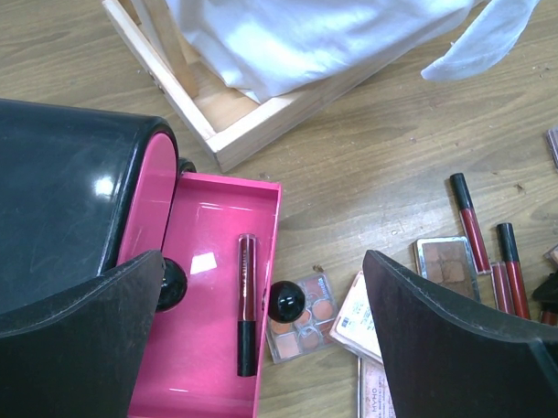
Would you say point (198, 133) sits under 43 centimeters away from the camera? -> Yes
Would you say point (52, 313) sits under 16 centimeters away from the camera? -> Yes
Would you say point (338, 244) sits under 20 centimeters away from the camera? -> No
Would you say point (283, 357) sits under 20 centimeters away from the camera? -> No
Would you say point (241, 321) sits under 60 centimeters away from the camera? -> Yes
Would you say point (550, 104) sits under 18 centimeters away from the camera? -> No
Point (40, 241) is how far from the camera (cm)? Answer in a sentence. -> Point (40, 241) has a depth from the camera of 17.3 centimeters.
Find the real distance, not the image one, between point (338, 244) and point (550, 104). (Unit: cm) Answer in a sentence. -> A straight line from point (338, 244) to point (550, 104) would be 29.1 centimeters long.
